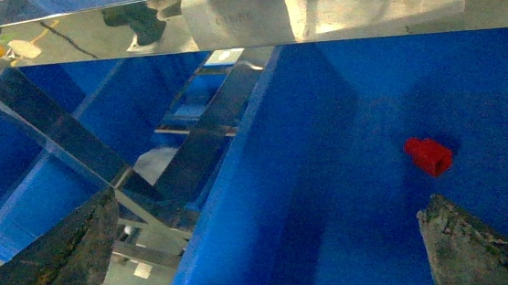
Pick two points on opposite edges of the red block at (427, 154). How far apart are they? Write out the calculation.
Real size ~ 4.4 cm
Opposite edges: (419, 168), (436, 140)
Apparent size = sqrt((436 - 419)**2 + (168 - 140)**2) = 33 px
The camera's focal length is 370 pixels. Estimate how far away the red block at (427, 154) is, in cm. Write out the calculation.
Depth = focal length * real size / apparent size = 370 * 4.4 / 33 = 49.3 cm
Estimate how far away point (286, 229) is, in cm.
51.3
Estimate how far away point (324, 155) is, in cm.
58.6
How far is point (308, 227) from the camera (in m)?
0.505
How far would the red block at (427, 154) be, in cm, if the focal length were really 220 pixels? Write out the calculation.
Depth = focal length * real size / apparent size = 220 * 4.4 / 33 = 29.3 cm
